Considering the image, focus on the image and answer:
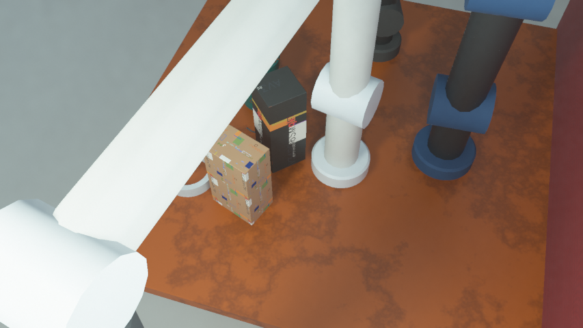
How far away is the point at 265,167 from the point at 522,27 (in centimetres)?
75.7

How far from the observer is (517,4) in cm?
68.3

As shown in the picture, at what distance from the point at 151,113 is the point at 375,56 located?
0.86 meters

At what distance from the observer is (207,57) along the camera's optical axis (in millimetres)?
459

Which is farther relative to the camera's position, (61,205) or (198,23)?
(198,23)

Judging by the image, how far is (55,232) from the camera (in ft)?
1.23

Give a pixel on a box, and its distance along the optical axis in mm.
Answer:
[240, 174], 886 mm

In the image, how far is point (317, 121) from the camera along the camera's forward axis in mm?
1144

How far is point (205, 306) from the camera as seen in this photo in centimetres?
92.9

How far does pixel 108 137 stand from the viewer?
1902 mm

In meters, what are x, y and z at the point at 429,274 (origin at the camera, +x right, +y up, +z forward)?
(0.231, -0.185, 0.951)

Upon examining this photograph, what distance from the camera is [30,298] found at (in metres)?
0.35

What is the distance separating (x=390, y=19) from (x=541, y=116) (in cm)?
36.4

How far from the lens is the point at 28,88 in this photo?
2.03m

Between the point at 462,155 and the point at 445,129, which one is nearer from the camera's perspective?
the point at 445,129

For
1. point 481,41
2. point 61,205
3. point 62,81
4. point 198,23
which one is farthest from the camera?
point 62,81

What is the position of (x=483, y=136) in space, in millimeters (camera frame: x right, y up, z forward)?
(379, 55, 1119)

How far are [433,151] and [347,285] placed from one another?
300 mm
